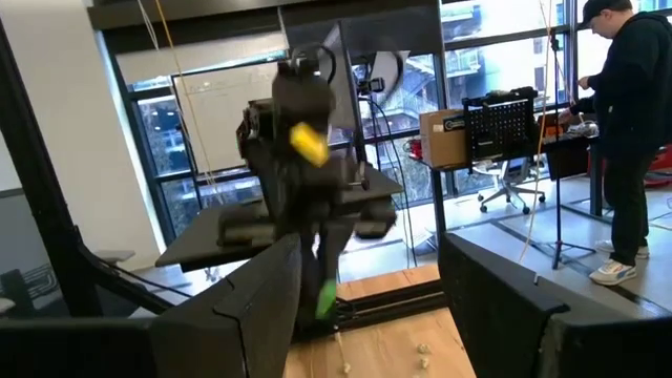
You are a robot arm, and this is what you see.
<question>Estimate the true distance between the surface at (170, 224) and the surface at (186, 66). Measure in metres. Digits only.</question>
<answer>1.58</answer>
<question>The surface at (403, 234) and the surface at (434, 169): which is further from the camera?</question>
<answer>surface at (403, 234)</answer>
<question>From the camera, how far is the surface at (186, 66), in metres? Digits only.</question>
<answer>3.16</answer>
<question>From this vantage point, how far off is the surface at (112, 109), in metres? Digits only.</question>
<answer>3.04</answer>
